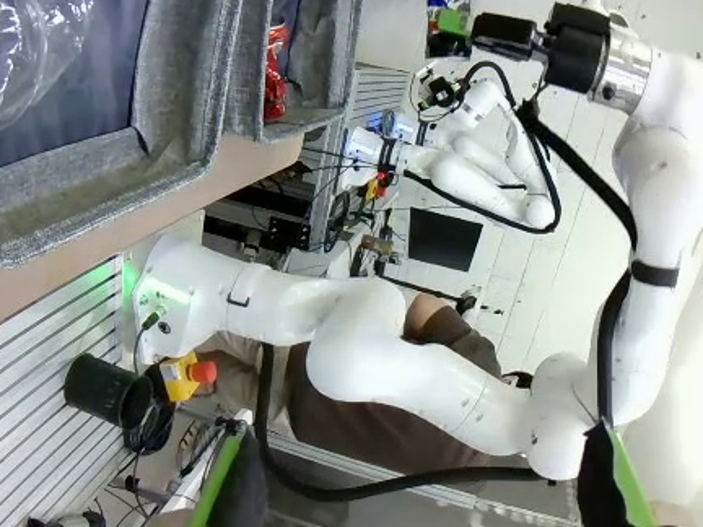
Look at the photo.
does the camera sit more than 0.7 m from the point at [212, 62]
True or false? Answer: false
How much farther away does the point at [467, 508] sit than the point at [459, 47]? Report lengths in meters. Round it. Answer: 2.8 m
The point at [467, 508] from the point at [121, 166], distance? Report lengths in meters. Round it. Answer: 3.4 m
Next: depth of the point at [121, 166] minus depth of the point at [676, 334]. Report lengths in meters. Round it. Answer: -2.8 m
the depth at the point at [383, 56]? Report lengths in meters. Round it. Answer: 3.5 m
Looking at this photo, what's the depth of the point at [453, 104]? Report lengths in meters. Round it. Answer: 1.8 m
